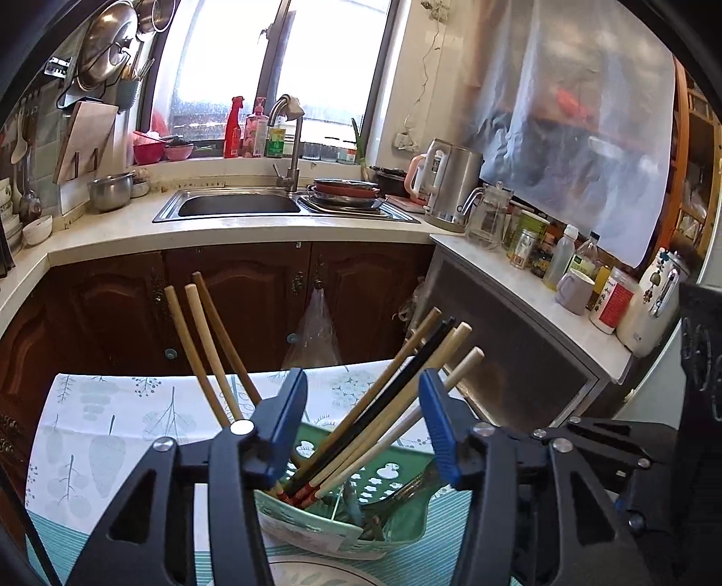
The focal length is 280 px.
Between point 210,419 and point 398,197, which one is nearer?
point 210,419

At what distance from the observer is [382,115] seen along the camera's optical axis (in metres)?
1.004

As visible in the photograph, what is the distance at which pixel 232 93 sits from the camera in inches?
33.03

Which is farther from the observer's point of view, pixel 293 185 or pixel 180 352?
pixel 293 185

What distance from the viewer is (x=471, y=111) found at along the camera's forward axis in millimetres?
913

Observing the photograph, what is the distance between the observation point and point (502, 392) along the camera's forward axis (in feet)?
1.947

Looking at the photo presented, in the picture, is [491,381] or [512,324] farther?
[491,381]

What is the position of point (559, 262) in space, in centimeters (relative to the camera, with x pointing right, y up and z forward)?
(51.7, 11.3, 58.1)

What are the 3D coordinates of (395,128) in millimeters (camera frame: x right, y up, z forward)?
(158, 783, 1043)

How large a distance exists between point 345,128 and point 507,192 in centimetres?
77.9

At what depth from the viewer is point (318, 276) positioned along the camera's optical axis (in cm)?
68.4

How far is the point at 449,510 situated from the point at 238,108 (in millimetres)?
1255

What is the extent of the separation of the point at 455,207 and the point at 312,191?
47.1cm

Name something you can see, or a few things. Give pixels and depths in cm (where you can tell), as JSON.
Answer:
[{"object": "sink counter", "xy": [239, 208]}, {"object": "green perforated utensil holder", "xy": [393, 473], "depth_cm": 16.6}, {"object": "round plate", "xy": [316, 575]}, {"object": "leaf-print cloth", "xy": [118, 419]}]

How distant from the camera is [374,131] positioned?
1.083 metres

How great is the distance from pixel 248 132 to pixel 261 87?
27.3cm

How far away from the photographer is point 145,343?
21.42 inches

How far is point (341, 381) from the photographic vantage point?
371 millimetres
